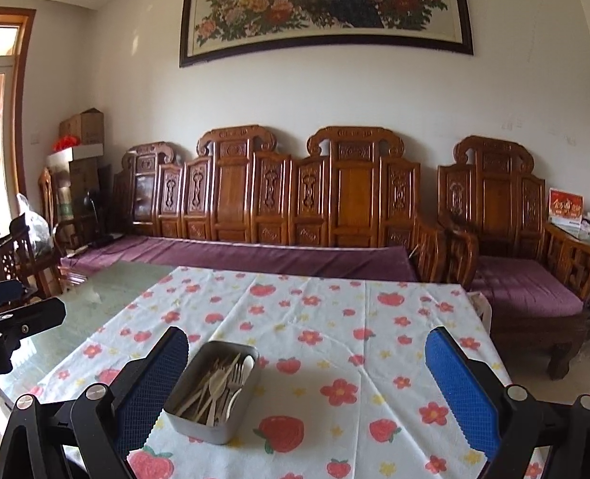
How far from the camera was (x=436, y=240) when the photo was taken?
3.081 feet

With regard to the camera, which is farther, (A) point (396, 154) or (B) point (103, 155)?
(B) point (103, 155)

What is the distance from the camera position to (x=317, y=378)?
532 millimetres

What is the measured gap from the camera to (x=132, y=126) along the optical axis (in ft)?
6.096

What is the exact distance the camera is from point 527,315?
32.53 inches

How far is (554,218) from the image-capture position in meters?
1.220

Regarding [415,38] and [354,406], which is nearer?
[354,406]

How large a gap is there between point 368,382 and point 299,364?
150 millimetres

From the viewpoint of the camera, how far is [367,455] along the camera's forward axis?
350 millimetres

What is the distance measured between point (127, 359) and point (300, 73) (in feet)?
5.271

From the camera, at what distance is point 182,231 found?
5.932ft

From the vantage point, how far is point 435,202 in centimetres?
151.5

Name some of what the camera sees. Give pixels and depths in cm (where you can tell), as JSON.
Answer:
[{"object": "grey metal tin", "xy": [194, 426], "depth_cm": 36.6}, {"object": "strawberry-print tablecloth", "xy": [356, 404], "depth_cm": 45.8}, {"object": "glass-topped table", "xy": [118, 290]}]

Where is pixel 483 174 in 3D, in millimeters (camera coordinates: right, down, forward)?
(1025, -364, 1341)

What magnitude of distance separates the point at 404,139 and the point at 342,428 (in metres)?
1.467

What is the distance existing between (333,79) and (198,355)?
1.525 m

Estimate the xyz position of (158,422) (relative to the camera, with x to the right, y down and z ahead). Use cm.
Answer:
(-24.7, 32.2, 40.9)

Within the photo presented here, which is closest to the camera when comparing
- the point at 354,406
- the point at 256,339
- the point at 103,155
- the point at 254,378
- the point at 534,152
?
the point at 354,406
